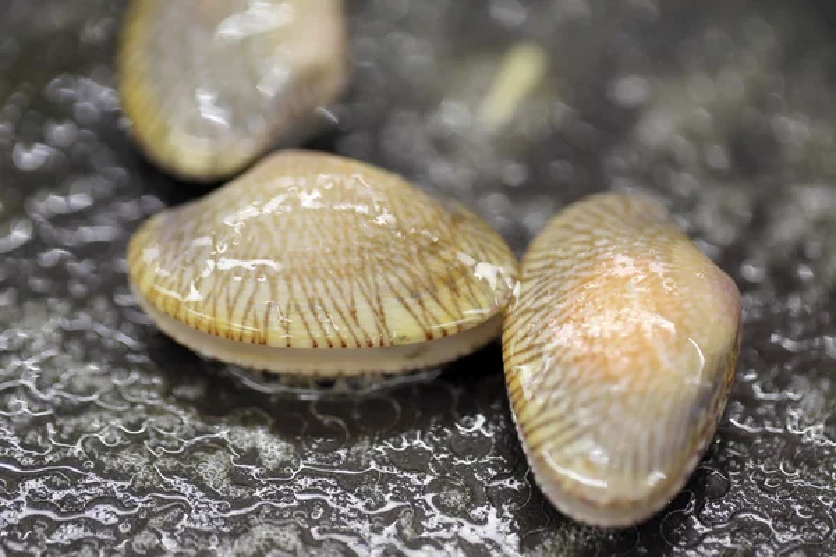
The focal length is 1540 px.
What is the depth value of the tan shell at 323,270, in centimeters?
About 15.4 centimeters
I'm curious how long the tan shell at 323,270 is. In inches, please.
About 1.5 inches
